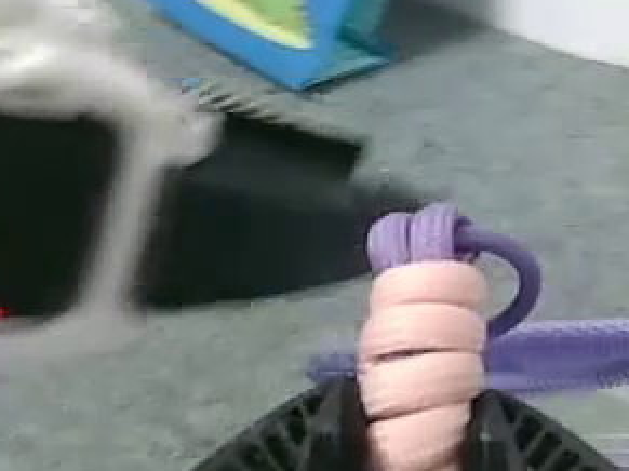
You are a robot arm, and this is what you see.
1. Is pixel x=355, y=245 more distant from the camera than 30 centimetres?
No.
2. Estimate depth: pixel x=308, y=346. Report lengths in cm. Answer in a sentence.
Its depth is about 42.9 centimetres.
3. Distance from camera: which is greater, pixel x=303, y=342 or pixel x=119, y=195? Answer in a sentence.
Pixel x=303, y=342 sits farther back.
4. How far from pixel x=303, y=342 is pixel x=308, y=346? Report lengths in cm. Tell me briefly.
Roughly 0.3 centimetres in a straight line.
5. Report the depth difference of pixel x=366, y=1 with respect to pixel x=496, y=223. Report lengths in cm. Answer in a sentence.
It's 10.9 centimetres farther away.
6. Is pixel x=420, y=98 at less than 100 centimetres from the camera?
Yes.
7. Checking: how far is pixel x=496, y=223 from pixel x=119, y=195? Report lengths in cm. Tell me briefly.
Straight line: 34.5 centimetres.
